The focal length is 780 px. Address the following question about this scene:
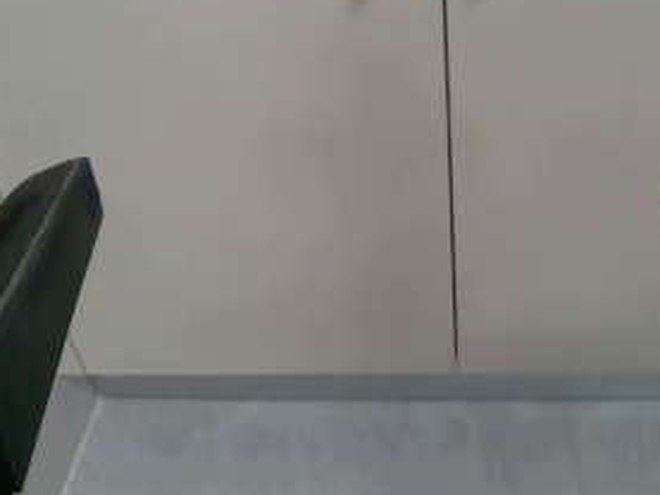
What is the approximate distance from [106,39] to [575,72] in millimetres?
359

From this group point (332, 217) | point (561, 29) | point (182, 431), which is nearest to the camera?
point (561, 29)

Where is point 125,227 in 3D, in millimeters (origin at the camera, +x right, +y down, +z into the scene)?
(-188, -20, 713)

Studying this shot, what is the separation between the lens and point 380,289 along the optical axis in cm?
75.2

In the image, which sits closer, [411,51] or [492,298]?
[411,51]

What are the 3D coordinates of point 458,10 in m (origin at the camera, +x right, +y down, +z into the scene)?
(0.094, -0.173, 0.554)

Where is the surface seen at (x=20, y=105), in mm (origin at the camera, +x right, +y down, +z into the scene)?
(-254, -117, 629)

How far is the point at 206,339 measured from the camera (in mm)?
813

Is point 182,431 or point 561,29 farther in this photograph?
point 182,431

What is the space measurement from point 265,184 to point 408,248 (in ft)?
0.48

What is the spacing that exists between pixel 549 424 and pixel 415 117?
44.9 cm

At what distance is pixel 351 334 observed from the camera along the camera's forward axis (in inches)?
31.49

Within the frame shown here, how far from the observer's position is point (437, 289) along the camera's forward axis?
29.46 inches

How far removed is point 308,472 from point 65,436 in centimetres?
28.3

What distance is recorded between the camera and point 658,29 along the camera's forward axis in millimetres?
550

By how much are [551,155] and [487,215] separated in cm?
8.0

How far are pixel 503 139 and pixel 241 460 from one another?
0.49 m

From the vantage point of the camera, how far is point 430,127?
0.62m

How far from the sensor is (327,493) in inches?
33.53

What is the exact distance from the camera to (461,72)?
58.8cm

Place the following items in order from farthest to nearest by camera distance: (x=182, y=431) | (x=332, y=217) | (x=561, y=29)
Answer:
(x=182, y=431) → (x=332, y=217) → (x=561, y=29)

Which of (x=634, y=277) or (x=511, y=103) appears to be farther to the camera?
(x=634, y=277)

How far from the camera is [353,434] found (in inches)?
35.72
